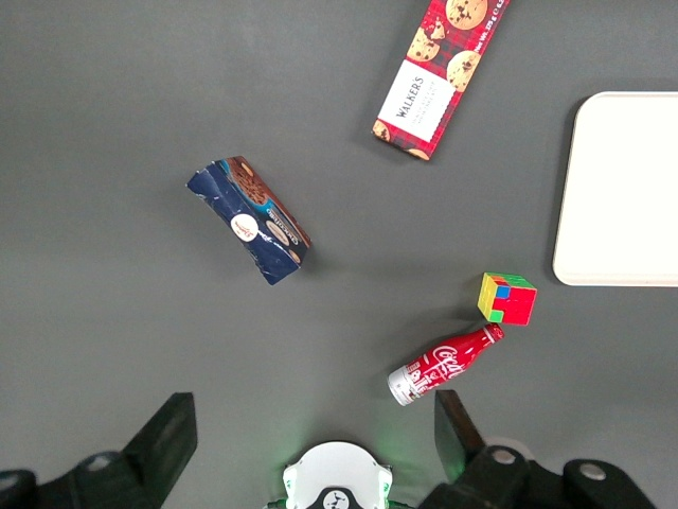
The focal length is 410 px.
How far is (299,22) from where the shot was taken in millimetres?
468

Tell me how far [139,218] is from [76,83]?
0.564 feet

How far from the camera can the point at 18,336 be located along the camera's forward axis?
1.949 ft

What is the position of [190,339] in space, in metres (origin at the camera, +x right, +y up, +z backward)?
(-0.222, -0.117, -0.598)

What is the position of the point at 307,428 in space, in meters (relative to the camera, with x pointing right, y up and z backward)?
(-0.054, -0.268, -0.651)

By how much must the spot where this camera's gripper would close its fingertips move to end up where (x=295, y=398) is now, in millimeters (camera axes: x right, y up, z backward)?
(-60, -161, -469)

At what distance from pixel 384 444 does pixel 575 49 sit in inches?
24.06

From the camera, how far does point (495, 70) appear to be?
480mm

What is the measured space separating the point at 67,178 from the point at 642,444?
3.015ft

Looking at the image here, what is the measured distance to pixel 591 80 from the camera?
0.480m

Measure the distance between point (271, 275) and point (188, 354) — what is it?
0.220 m

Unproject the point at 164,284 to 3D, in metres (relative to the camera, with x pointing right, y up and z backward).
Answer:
(-0.247, -0.034, -0.571)

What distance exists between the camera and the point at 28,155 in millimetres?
515

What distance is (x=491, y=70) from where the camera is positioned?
1.577ft

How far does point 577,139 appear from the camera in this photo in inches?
19.86

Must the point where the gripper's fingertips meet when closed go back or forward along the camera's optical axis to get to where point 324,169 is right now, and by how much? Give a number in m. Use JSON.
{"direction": "forward", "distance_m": 0.358}

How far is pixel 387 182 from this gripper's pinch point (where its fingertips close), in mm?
400

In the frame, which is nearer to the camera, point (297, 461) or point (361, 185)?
point (361, 185)

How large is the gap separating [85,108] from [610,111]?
634mm

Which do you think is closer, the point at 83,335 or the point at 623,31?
the point at 623,31

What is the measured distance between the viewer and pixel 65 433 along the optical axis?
2.102 ft

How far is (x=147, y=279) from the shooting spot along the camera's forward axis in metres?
0.567

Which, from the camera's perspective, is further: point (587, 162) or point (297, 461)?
point (297, 461)

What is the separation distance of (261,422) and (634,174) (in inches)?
24.79

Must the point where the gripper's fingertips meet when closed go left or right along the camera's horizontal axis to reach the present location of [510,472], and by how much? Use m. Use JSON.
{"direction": "right", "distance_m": 0.052}
